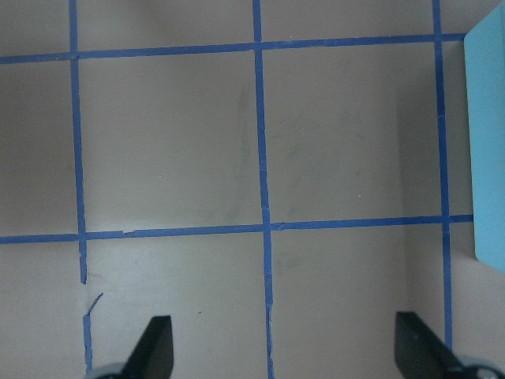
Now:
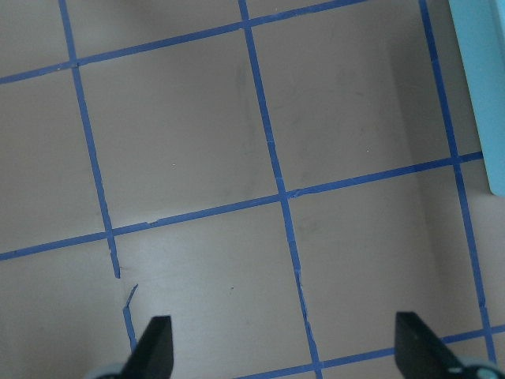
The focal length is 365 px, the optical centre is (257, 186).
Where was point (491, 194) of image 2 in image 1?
[476, 259]
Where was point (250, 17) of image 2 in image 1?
[263, 40]
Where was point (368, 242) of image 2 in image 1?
[345, 287]
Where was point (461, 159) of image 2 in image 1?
[451, 220]
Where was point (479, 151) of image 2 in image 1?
[470, 214]
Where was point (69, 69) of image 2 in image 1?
[68, 61]
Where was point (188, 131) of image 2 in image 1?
[180, 145]
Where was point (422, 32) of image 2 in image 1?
[433, 85]
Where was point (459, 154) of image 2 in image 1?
[450, 214]
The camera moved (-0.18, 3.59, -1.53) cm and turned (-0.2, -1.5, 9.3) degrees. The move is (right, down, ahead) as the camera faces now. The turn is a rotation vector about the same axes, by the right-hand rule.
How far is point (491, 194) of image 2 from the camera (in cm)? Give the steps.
Same point in image 1: (476, 259)
Lens distortion: small
With the camera's turn undone = (476, 259) rotated by (0.2, 1.5, -9.3) degrees = (498, 221)
Disparity in y = 221 - 194 = 27 px
Pixels from centre = 221 - 186 = 35 px
Depth = (focal length * move down - pixels from centre * move ahead) / disparity = (365 * 3.59 - 35 * (-1.53)) / 27 = (1310.35 - (-53.55)) / 27 = 1363.9 / 27 = 50.5 cm
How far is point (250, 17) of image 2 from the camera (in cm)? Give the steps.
Same point in image 1: (263, 40)
Lens distortion: small
With the camera's turn undone = (263, 40) rotated by (0.2, 1.5, -9.3) degrees = (249, 39)
Disparity in y = 39 - 17 = 22 px
Pixels from centre = 39 - 186 = -147 px
Depth = (focal length * move down - pixels from centre * move ahead) / disparity = (365 * 3.59 - (-147) * (-1.53)) / 22 = (1310.35 - 224.91) / 22 = 1085.44 / 22 = 49.3 cm
